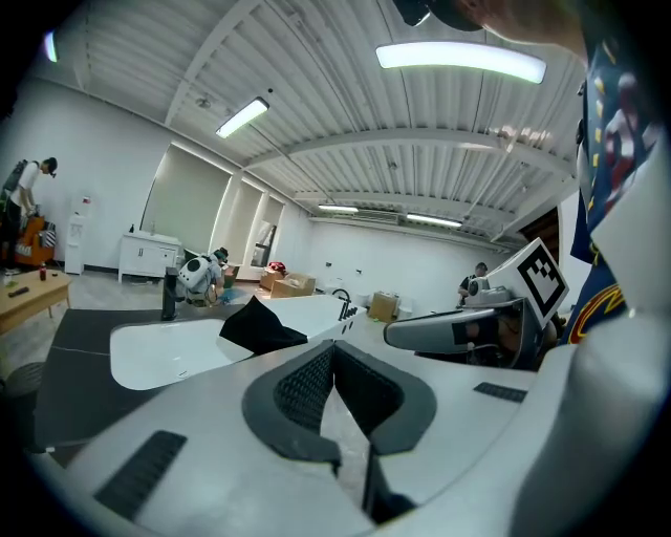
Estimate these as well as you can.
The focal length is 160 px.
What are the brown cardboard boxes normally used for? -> packing and storing things
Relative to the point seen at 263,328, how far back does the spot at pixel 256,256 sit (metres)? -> 4.10
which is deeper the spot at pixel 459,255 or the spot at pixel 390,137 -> spot at pixel 459,255
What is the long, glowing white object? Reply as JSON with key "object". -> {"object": "ceiling light"}
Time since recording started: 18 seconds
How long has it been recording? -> 18 seconds
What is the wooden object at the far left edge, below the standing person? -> a table
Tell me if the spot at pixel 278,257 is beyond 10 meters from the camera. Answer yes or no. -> No
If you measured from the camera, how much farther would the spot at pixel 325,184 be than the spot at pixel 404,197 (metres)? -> 0.54
